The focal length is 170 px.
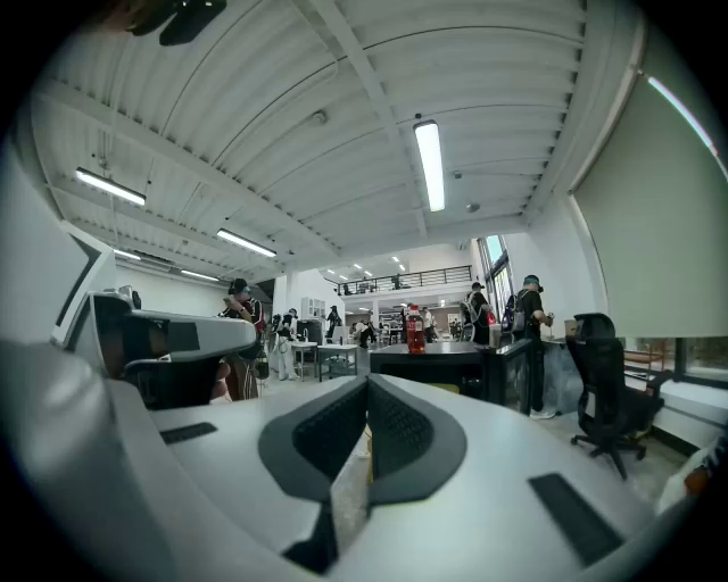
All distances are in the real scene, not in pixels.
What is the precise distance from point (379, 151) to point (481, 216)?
211.6 cm

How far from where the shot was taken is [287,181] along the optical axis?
5.919 feet

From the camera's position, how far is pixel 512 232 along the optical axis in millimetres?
2374

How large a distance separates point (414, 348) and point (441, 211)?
2.621 metres

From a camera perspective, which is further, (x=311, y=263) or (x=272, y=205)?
(x=311, y=263)

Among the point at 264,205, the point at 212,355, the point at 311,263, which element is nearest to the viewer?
the point at 212,355

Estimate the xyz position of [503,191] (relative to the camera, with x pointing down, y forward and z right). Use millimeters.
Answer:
(-1410, 1870, 1939)

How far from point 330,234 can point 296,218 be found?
73.4 cm

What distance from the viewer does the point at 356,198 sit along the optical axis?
2220mm

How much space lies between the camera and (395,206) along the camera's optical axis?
2.408 meters

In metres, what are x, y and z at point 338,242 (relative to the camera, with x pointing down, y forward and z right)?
(-0.994, 3.491, -0.606)

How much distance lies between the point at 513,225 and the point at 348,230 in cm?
295.4

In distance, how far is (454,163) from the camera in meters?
1.577

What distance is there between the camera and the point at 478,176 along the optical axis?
5.622ft

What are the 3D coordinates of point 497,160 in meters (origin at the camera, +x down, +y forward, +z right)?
(-1.505, 1.421, 1.512)

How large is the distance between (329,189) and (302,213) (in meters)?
0.684

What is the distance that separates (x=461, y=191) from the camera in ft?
6.592

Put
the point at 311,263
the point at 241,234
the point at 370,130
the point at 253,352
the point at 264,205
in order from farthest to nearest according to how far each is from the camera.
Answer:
1. the point at 311,263
2. the point at 241,234
3. the point at 264,205
4. the point at 253,352
5. the point at 370,130

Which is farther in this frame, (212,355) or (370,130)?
(370,130)

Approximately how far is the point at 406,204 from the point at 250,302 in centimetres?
243.5

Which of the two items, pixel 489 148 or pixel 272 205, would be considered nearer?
pixel 489 148

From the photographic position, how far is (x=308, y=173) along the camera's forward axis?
1.729 m

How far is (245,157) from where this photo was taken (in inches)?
52.89
